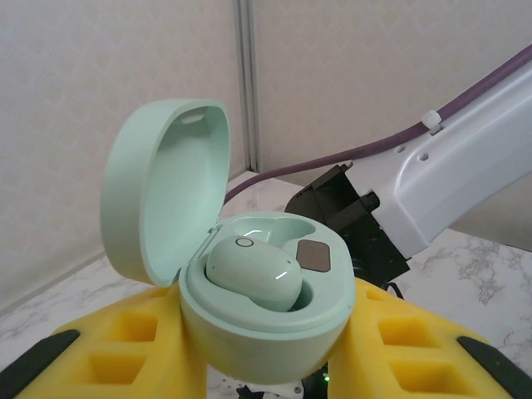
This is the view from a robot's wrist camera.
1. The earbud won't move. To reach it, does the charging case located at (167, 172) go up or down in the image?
down
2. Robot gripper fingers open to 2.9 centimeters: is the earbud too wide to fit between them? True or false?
False
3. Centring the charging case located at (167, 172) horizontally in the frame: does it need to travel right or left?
right
